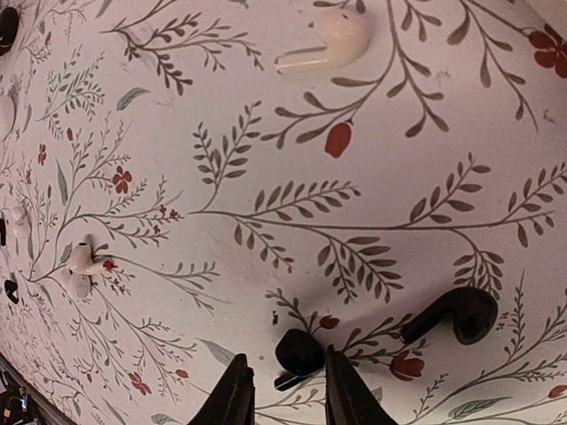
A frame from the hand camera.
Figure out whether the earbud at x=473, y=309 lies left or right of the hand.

Right.

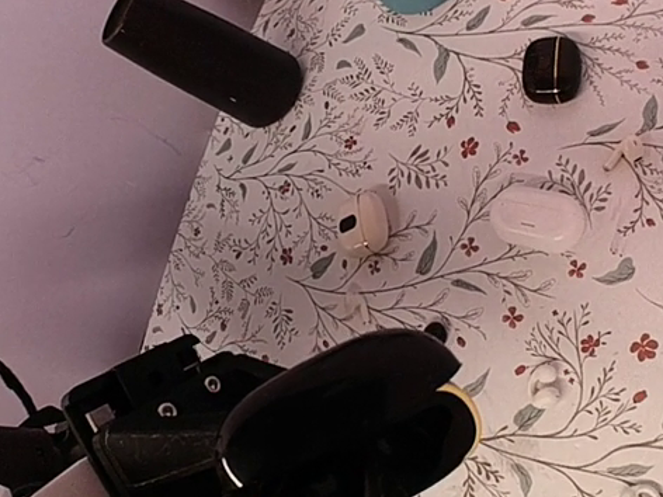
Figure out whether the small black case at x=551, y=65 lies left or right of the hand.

Right.

